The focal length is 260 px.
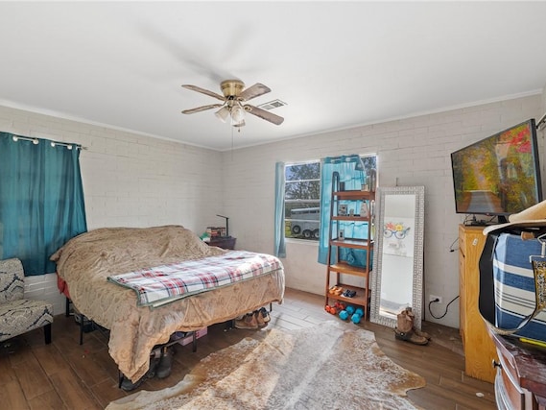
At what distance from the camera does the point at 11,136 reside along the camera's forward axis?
2807mm

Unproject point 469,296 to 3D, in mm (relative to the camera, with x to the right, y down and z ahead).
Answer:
(1612, 750, 2221)

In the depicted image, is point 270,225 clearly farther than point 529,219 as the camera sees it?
Yes

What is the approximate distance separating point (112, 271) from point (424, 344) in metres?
3.26

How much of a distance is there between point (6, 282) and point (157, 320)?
1.93 m

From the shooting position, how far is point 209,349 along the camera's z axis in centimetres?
254

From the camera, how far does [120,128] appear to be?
374 cm

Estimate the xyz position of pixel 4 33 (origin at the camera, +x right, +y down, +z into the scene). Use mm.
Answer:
(-1762, -1126, 1623)

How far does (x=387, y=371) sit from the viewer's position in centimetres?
225

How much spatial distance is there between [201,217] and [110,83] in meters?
2.97

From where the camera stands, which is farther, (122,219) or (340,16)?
(122,219)

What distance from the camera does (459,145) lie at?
3043 mm

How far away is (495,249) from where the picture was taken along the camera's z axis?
916 mm

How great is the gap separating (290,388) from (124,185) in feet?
11.2

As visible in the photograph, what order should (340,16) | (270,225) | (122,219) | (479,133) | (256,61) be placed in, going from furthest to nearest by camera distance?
(270,225)
(122,219)
(479,133)
(256,61)
(340,16)

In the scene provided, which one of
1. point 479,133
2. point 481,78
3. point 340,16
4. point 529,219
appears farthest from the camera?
point 479,133

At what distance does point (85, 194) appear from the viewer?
11.2ft

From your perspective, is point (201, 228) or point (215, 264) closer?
point (215, 264)

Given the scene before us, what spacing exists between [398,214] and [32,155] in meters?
4.46

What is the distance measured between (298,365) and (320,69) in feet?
8.33

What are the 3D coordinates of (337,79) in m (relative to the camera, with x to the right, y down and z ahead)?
(0.57, -1.12, 2.34)

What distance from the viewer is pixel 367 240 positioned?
330 centimetres

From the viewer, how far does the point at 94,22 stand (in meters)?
1.55
